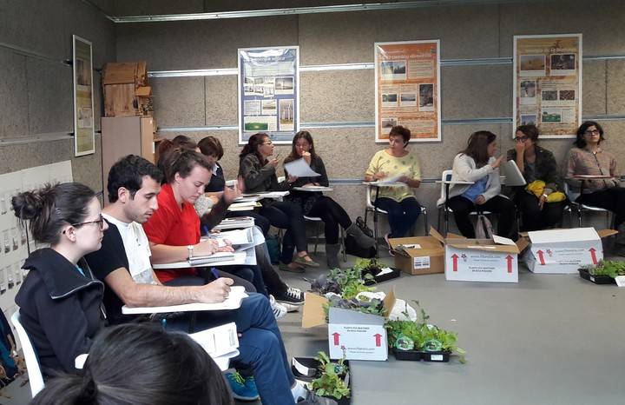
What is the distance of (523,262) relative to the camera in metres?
5.79

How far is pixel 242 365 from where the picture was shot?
271cm

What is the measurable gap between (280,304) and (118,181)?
1.72 metres

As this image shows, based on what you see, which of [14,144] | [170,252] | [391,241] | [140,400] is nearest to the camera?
[140,400]

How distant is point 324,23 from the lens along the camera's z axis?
6.81 m

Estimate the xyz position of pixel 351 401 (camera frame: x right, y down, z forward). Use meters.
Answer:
(0.18, 0.93, 2.97)

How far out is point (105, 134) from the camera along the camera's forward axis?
20.3ft

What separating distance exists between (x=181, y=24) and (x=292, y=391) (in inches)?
204

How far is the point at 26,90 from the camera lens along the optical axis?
4.63 metres

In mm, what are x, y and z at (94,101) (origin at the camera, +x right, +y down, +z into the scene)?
(-2100, -973, 6125)

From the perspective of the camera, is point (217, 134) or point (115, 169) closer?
point (115, 169)

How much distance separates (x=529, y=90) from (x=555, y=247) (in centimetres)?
198

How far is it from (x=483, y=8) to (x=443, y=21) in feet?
1.41

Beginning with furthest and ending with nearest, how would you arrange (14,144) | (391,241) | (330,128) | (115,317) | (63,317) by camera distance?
1. (330,128)
2. (391,241)
3. (14,144)
4. (115,317)
5. (63,317)

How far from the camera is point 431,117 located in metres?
6.77

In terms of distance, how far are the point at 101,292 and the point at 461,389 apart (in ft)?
6.04

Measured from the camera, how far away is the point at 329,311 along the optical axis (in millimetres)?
3459

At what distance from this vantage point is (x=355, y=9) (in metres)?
6.76

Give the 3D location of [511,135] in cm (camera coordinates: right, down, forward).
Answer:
(211, -71, 673)

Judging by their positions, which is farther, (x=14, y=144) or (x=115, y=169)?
(x=14, y=144)

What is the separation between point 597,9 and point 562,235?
263cm

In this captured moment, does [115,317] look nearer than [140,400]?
No

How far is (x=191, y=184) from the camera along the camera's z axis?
332cm
